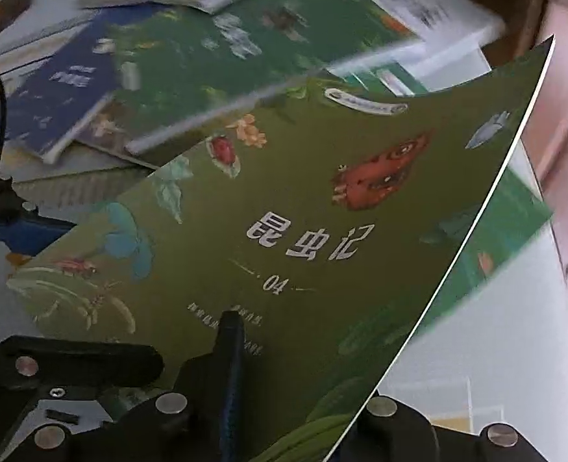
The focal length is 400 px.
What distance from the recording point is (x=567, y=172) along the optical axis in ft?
1.38

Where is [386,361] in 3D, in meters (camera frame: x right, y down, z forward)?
(0.023, 0.030, 0.086)

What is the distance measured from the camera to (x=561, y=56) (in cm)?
27.4

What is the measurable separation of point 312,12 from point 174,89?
0.446 ft

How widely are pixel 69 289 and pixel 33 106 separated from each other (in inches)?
10.54

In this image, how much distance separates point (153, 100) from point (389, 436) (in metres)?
0.27

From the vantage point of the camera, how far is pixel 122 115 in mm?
267

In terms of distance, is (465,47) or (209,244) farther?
(465,47)

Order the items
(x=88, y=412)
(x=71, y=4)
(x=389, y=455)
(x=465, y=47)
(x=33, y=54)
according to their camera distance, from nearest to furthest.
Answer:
(x=389, y=455) < (x=88, y=412) < (x=465, y=47) < (x=33, y=54) < (x=71, y=4)

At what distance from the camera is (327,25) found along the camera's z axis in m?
0.29

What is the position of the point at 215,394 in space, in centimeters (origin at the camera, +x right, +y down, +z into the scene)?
(-1.6, 3.8, 8.6)

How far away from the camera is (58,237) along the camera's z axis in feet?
0.54

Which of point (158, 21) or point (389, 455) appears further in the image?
point (158, 21)

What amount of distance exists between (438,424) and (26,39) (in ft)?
2.02

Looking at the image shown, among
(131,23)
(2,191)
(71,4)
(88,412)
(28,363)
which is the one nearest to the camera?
(28,363)

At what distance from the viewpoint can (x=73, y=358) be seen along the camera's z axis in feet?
0.38

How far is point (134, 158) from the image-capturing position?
26.1cm

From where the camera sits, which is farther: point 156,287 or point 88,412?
point 88,412

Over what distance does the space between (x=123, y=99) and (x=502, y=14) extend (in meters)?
0.33

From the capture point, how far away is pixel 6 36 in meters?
0.45

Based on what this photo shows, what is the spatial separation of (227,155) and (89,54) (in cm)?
26.5

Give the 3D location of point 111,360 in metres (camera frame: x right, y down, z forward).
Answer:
(-0.058, 0.044, 0.123)

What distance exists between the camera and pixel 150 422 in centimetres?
7.3
